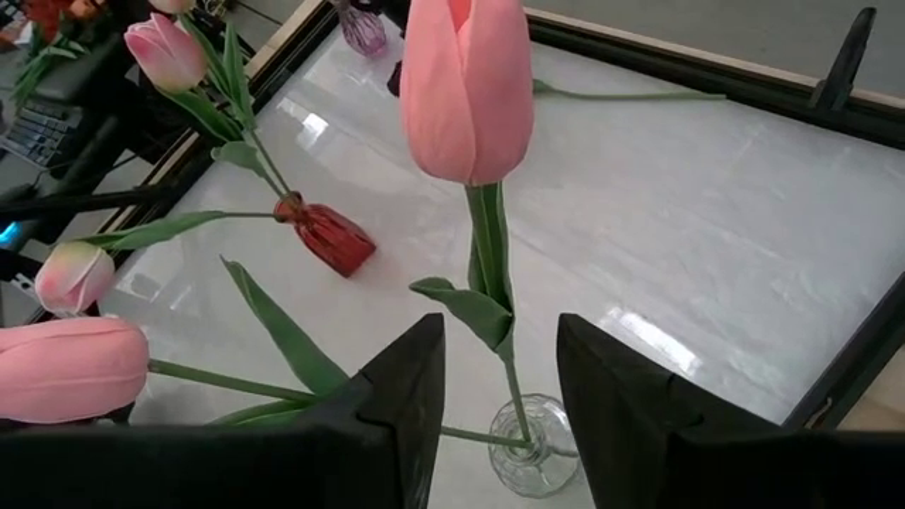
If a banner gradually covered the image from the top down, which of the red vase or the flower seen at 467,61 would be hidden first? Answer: The flower
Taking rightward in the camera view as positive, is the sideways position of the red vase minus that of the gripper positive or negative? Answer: Negative
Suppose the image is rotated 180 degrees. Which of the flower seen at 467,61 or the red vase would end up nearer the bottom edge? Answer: The flower
